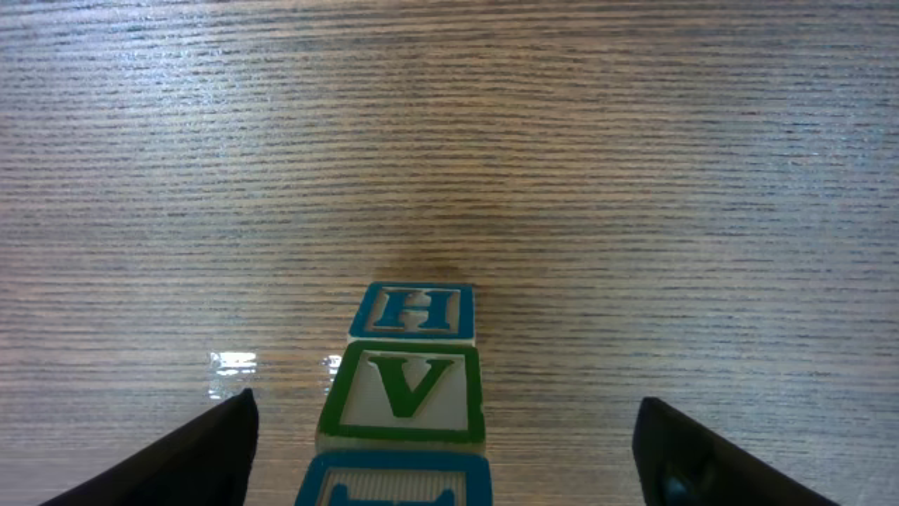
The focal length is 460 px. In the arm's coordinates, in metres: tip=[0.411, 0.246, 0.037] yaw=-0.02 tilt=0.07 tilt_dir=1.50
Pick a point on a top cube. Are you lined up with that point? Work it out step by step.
Top cube: at (410, 311)
Going straight down, the gripper lands at: (445, 315)
Offset right in the picture ≈ -0.008 m
Offset up in the picture ≈ 0.013 m
Picture right, in the arm's axes = (cos(yaw), sin(yaw)) = (cos(-0.02), sin(-0.02)) = (1.000, -0.020)
Picture up, in the arm's axes = (-sin(yaw), cos(yaw)) = (0.020, 1.000)
Move = offset right * picture right + offset up * picture up = -0.008 * (1.000, -0.020) + 0.013 * (0.020, 1.000) = (-0.008, 0.013) m
Goal = tip + move = (0.411, 0.246) + (-0.008, 0.013) = (0.403, 0.259) m
Length of the move = sqrt((-0.008)^2 + 0.013^2) = 0.015 m
Lined up (within 0.02 m)? 0.015 < 0.02, so yes
